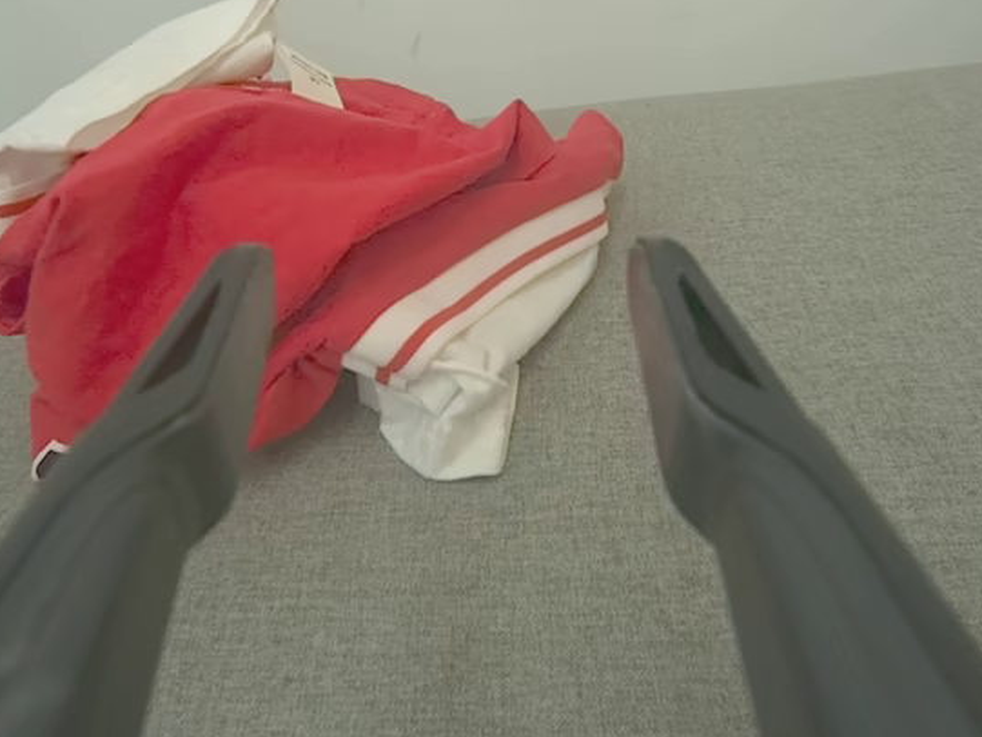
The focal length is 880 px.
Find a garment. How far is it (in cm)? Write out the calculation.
Location: (420, 209)
Edges: (295, 96), (313, 415)
Span in pixels = sqrt((313 - 295)^2 + (415 - 96)^2) = 320 px
Real span: about 9.4 cm
Distance = focal length * real span / span in pixels = 880 * 9.4 / 320 = 25.9 cm
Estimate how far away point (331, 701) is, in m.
0.20
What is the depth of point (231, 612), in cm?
22.0
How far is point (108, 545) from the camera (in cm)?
7.0
